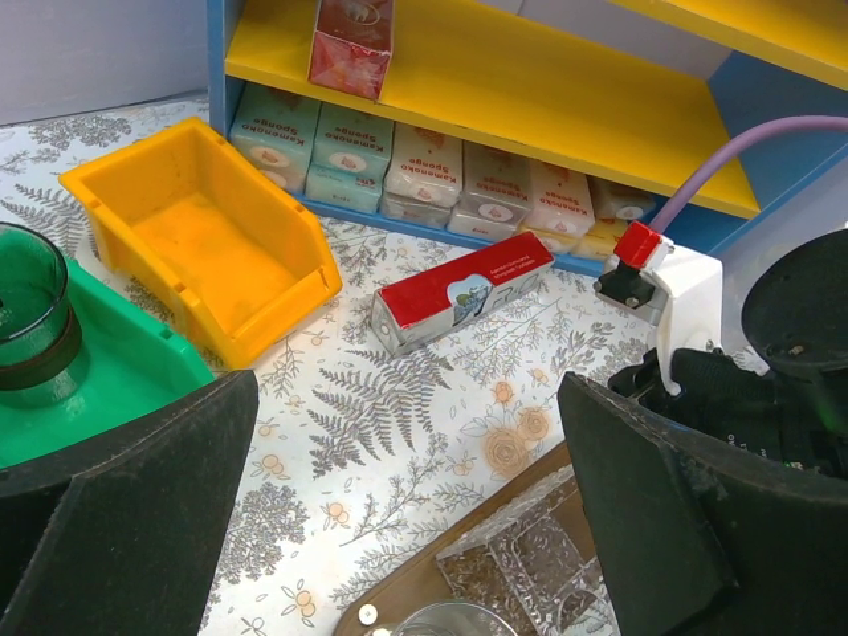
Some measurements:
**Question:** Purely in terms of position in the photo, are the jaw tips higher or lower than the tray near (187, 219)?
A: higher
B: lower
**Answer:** B

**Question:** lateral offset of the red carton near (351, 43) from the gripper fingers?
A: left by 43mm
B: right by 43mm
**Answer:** A

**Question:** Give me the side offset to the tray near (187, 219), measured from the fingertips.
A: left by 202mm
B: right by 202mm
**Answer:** A

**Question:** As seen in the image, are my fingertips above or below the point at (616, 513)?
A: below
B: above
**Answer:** B

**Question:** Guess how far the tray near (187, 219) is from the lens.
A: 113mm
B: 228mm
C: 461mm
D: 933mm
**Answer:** C

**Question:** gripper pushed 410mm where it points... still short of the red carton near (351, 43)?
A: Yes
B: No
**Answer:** B

